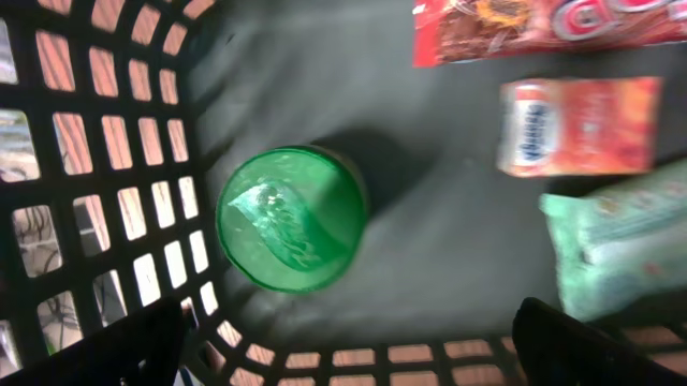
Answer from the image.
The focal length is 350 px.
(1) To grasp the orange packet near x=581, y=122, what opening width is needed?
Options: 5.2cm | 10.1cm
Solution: 5.2cm
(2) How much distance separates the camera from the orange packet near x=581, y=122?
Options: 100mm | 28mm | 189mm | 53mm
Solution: 189mm
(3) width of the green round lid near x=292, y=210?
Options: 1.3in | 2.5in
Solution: 2.5in
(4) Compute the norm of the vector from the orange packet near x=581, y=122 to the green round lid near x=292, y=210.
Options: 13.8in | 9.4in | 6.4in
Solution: 6.4in
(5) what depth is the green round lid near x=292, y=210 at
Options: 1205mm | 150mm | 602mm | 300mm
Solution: 150mm
